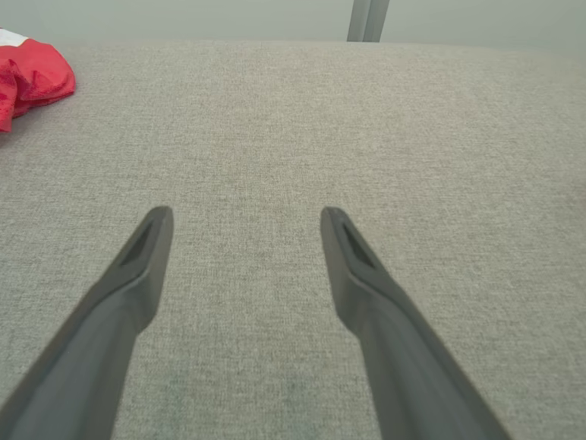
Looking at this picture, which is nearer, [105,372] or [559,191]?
[105,372]

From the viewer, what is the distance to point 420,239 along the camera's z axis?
21.1cm

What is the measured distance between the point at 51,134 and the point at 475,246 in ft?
0.924

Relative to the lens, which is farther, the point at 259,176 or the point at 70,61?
the point at 70,61

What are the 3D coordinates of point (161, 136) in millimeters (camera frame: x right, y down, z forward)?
(-93, -59, 249)

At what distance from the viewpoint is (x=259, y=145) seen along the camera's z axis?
9.90 inches

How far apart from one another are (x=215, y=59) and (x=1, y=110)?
19.8cm

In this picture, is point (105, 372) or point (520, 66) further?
point (520, 66)

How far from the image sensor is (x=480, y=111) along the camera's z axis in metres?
0.306

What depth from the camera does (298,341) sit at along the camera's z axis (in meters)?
0.169

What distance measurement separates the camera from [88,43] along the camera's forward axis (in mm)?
369

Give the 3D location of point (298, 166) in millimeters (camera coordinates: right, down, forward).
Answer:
(3, -35, 240)

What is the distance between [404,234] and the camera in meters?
0.212

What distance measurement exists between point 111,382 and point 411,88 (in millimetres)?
325

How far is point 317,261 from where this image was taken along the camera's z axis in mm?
195

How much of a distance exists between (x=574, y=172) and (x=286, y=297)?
21.2 cm

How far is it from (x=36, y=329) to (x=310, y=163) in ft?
0.583

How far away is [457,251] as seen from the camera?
0.208m

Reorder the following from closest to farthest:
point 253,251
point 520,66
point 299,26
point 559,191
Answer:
point 253,251 → point 559,191 → point 520,66 → point 299,26

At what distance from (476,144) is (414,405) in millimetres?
248

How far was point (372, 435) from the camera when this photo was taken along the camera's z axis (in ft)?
0.502

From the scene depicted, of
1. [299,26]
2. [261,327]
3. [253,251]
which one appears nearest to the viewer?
[261,327]

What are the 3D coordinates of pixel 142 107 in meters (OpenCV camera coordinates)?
(-0.118, -0.089, 0.274)
